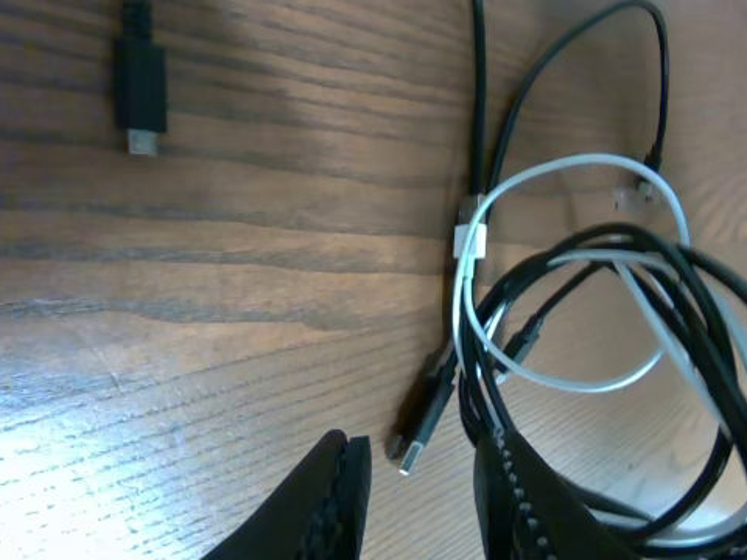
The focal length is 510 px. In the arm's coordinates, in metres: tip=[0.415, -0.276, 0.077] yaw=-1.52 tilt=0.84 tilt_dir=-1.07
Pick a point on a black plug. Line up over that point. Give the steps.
Black plug: pixel (139, 55)
Going straight down, the gripper lands at: (226, 364)
Offset right in the picture ≈ -0.022 m
Offset up in the picture ≈ 0.085 m
Picture right, in the arm's axes = (cos(yaw), sin(yaw)) = (cos(-1.52), sin(-1.52)) = (0.051, -0.999)
Picture up, in the arm's axes = (-sin(yaw), cos(yaw)) = (0.999, 0.051)
Move = offset right × picture right + offset up × picture up = -0.022 × (0.051, -0.999) + 0.085 × (0.999, 0.051) = (0.084, 0.026) m
New position = tip + move = (0.415, -0.276) + (0.084, 0.026) = (0.499, -0.250) m
Length of the move = √(0.084² + 0.026²) = 0.088 m
Already lined up (within 0.02 m)? 0.088 ≥ 0.02, so no
